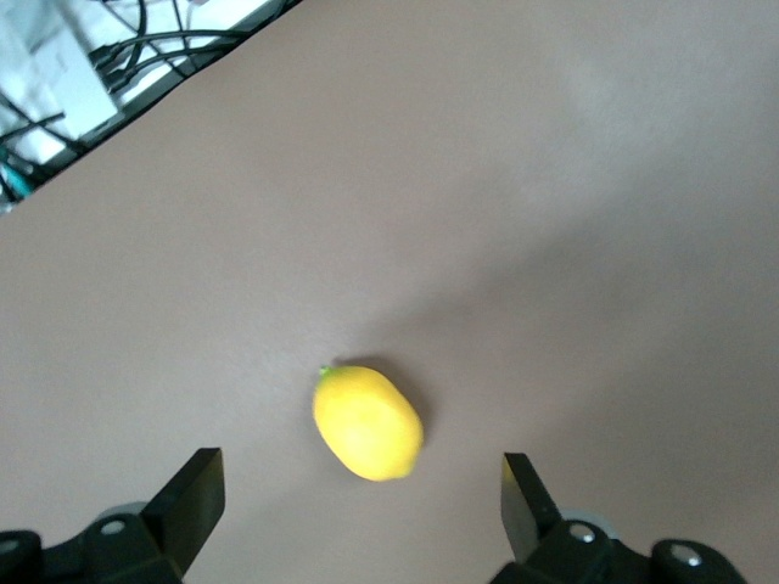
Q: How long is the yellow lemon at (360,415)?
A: ~9.3 cm
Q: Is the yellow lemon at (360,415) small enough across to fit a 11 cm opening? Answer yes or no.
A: yes
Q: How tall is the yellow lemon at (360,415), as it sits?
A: ~5.4 cm
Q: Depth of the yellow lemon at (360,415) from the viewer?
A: ~31.1 cm
